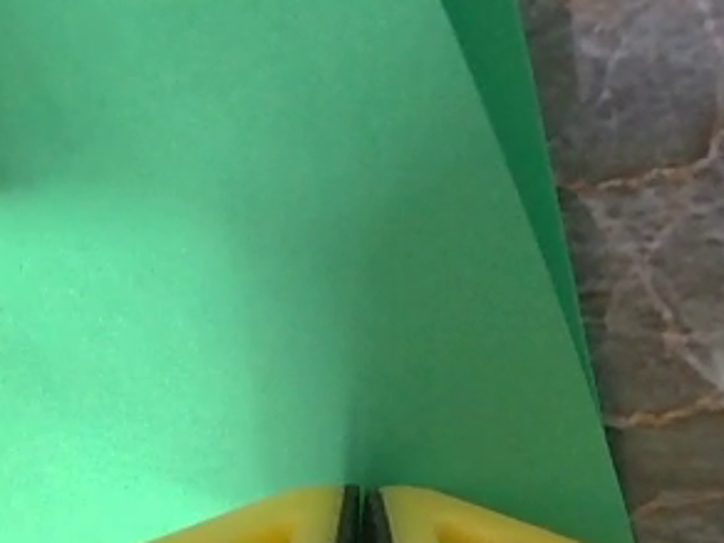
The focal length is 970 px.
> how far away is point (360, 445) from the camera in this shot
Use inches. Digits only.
3.6
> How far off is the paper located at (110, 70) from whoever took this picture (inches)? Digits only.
3.4
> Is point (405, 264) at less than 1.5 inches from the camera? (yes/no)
no
